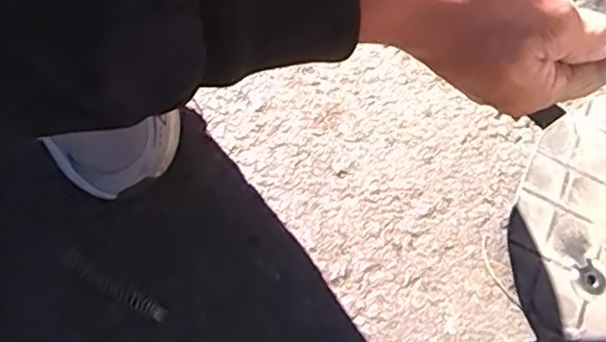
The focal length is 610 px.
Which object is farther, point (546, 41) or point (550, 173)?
point (546, 41)

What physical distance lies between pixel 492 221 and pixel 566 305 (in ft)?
0.956

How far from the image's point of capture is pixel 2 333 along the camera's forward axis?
44.8 cm

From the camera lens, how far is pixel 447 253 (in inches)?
19.06

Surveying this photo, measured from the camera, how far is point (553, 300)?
0.695 ft

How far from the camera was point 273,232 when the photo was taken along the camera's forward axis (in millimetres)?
495

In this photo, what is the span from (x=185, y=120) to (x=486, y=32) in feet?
1.080

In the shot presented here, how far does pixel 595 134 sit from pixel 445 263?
257mm

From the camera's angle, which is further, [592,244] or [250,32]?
[250,32]

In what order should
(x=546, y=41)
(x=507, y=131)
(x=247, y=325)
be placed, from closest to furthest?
(x=546, y=41)
(x=247, y=325)
(x=507, y=131)

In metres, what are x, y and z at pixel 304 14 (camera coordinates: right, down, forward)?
(0.001, -0.064, 0.249)

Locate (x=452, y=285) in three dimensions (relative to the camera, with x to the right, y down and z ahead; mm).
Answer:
(116, 89, 472)

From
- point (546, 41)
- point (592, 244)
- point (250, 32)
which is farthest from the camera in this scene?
point (546, 41)

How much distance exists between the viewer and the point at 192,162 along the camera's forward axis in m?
0.523

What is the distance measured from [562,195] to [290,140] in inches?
13.03

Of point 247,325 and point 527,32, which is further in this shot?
point 247,325

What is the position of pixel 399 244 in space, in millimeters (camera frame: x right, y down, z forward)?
(78, 59, 488)

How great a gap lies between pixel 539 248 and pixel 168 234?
33.9 centimetres

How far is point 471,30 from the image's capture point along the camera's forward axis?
0.271 metres

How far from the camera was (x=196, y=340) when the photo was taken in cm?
45.0

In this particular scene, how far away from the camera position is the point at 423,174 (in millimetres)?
518

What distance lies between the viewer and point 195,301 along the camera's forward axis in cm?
46.6

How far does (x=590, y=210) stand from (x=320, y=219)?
0.291m
